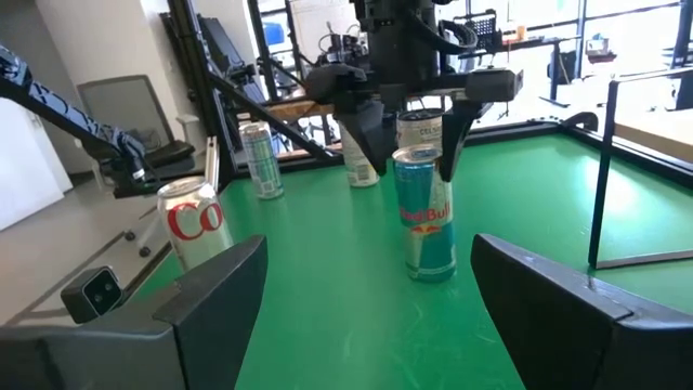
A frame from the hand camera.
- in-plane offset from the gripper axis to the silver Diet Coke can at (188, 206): left 17.7 cm, then down 8.8 cm
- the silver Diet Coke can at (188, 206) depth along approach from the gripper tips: 25.1 cm
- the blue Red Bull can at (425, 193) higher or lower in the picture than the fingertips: higher
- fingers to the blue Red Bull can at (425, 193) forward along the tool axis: 20.6 cm
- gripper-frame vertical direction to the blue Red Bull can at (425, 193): down
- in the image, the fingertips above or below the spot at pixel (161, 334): above
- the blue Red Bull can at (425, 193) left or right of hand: right
